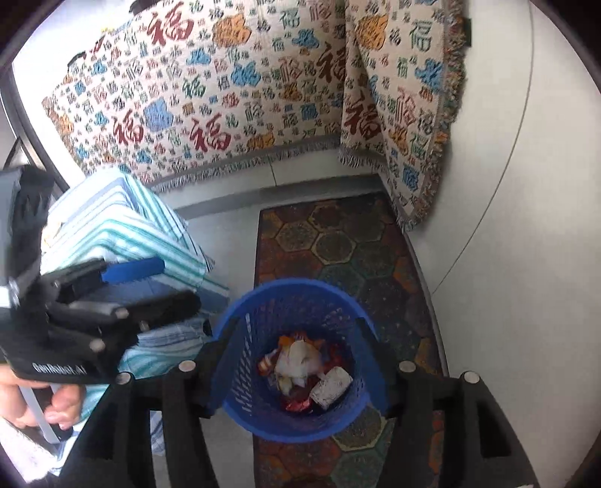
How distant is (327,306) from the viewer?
0.396m

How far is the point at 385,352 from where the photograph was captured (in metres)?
0.083

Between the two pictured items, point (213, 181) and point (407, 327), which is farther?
point (213, 181)

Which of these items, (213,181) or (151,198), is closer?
(151,198)

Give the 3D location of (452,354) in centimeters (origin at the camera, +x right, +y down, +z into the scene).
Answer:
(30.5, 18.7, 34.9)

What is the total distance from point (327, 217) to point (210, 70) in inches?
23.33

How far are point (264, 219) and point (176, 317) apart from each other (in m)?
0.726

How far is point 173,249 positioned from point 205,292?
0.389 feet

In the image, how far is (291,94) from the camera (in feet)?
1.571

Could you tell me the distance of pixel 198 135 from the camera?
1.792 ft

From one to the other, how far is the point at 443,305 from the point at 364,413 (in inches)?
11.48

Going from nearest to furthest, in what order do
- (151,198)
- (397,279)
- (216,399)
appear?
1. (216,399)
2. (151,198)
3. (397,279)

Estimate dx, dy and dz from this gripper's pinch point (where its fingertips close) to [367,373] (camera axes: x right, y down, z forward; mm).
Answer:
(28, 12, -44)

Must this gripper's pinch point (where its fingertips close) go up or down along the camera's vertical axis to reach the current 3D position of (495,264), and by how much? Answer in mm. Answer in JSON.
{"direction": "up", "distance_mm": 28}

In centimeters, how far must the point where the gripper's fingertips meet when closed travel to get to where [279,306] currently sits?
29.6

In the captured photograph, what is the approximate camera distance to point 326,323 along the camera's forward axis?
461 mm

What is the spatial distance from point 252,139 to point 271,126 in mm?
66

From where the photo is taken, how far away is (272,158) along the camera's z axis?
643mm

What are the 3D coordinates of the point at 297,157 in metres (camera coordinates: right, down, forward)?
(0.002, -0.313, 0.661)

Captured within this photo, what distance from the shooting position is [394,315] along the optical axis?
546mm

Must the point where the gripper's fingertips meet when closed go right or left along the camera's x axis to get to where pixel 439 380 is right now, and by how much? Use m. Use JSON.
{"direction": "right", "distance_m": 0.053}

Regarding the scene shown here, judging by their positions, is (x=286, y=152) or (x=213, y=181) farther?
(x=213, y=181)

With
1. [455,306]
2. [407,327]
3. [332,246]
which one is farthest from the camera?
[332,246]

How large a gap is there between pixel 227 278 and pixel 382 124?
1.973ft

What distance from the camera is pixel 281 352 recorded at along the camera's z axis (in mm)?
457

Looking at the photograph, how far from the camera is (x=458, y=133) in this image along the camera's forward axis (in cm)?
25.1

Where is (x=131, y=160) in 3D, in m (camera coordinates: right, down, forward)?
(-0.540, -0.322, 0.556)
